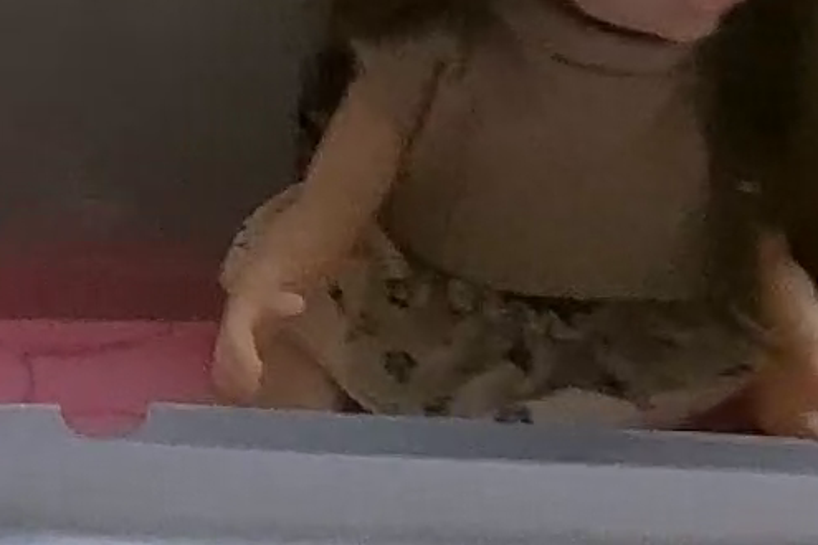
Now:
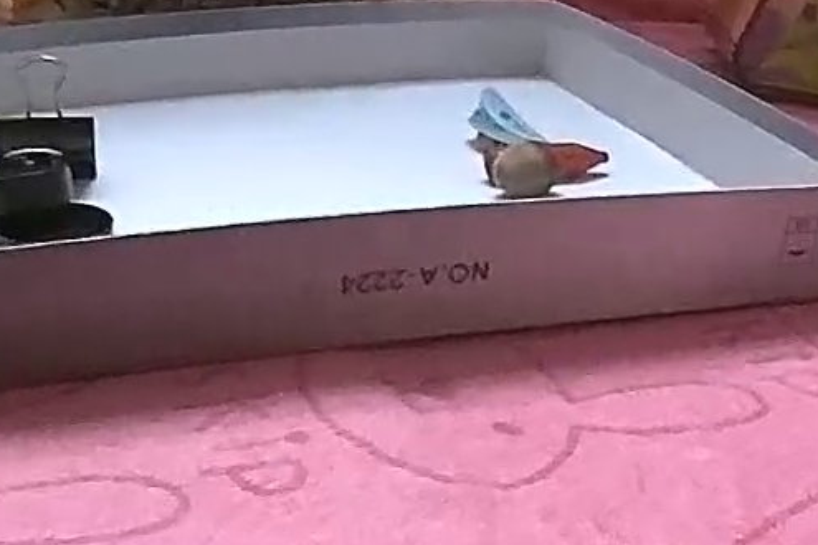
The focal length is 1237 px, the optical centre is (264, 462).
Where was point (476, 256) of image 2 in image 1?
out of view
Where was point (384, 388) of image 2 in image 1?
out of view
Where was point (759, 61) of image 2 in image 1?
out of view
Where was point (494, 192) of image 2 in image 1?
out of view
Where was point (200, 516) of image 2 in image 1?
out of view
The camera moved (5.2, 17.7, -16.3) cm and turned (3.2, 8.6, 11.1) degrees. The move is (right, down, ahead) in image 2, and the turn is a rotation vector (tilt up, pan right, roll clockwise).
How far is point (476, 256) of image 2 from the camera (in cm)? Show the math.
Same point in image 1: out of view, so can't triangulate
Estimated depth: about 28.9 cm
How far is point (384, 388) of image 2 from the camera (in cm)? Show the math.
Same point in image 1: out of view, so can't triangulate
Estimated depth: about 28.0 cm
